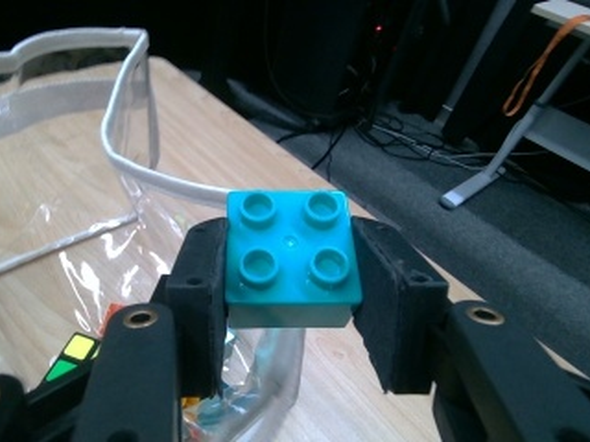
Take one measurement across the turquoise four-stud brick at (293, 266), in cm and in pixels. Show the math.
Physical size ≈ 3.5 cm
Endpoints: (293, 192), (293, 326)
Size in pixels = 326 - 192 = 134 px
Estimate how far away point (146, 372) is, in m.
0.055
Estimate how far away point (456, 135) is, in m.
1.904
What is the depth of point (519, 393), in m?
0.051
